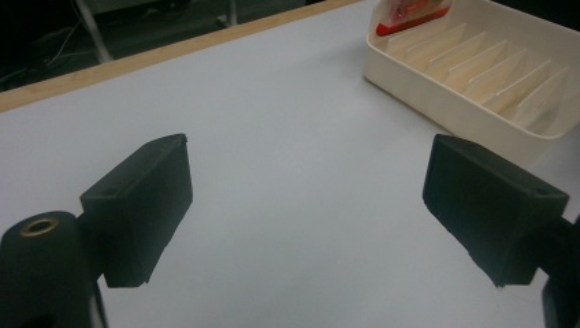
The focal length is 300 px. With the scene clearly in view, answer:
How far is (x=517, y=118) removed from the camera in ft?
0.963

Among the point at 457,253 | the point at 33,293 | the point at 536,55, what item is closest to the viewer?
the point at 33,293

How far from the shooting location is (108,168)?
27.4 centimetres

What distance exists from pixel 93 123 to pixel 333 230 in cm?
27.2

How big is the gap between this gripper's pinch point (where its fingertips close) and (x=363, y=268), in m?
0.154

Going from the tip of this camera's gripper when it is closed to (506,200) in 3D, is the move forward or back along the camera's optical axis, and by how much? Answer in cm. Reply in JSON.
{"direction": "back", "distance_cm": 3.6}

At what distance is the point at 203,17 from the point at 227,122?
1978 mm

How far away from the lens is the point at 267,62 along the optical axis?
41.6 centimetres

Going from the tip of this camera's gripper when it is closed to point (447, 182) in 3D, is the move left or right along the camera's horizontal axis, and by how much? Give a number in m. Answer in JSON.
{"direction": "right", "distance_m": 0.044}

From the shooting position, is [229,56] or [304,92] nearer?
[304,92]

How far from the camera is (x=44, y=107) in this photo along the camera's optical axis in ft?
1.071

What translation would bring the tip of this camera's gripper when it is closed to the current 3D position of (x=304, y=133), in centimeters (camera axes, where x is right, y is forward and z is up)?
(1.1, 21.5, 2.9)

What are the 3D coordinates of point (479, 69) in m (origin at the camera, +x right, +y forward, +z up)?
(0.224, 0.349, 0.113)

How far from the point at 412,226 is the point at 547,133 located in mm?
202

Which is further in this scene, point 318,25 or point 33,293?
point 318,25

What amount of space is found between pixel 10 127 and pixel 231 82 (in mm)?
235

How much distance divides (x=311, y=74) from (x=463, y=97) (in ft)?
0.616

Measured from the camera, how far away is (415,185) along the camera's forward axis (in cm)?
28.4

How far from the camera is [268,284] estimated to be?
8.43 inches

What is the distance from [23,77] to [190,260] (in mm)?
1755

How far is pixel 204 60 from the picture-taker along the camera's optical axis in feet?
1.340

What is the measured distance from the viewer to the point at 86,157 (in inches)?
11.11

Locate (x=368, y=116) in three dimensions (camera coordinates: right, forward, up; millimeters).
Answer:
(92, 347, 55)

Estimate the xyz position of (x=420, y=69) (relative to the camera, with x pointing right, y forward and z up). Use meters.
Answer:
(0.160, 0.362, 0.117)

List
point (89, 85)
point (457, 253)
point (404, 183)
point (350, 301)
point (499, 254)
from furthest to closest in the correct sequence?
point (89, 85)
point (404, 183)
point (457, 253)
point (350, 301)
point (499, 254)

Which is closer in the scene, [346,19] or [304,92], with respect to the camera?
[304,92]

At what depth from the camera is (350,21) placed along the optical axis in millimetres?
521
